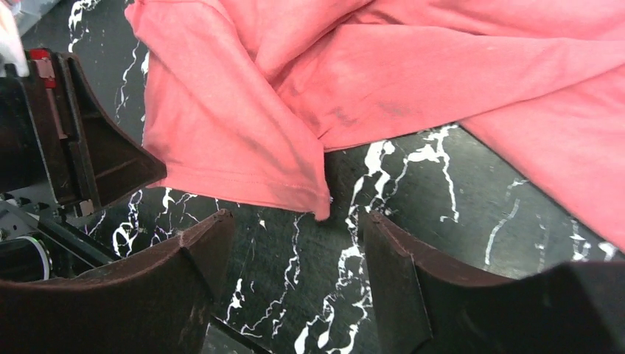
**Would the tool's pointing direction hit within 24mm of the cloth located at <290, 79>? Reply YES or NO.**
YES

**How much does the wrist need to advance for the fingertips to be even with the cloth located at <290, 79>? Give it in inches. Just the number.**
5.0

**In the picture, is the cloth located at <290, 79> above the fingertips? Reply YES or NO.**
YES

